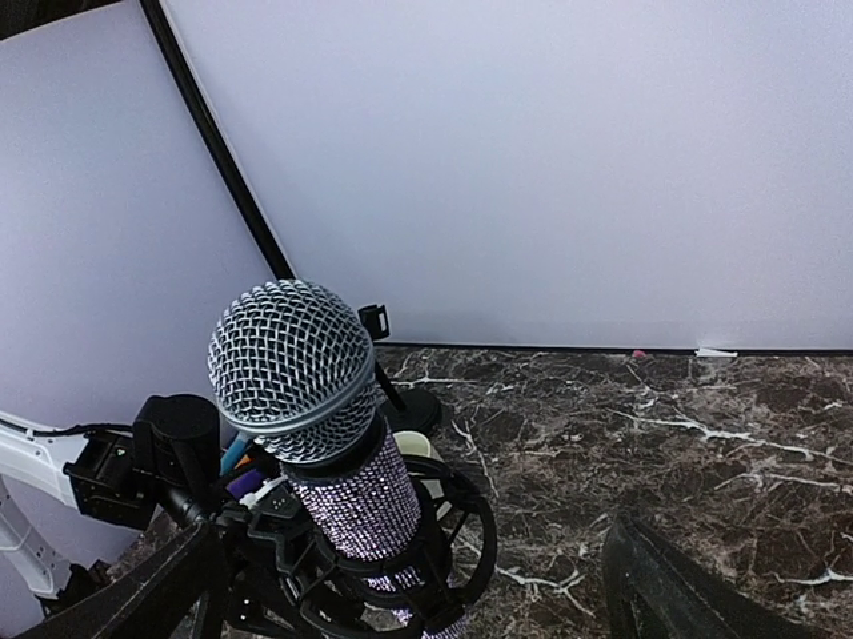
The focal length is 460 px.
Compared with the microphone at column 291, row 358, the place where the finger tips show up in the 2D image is lower.
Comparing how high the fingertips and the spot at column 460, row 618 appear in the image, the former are higher.
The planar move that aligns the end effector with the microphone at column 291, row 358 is 3.6 cm to the left and 2.2 cm up.
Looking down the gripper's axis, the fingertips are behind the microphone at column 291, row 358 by 4.9 cm.
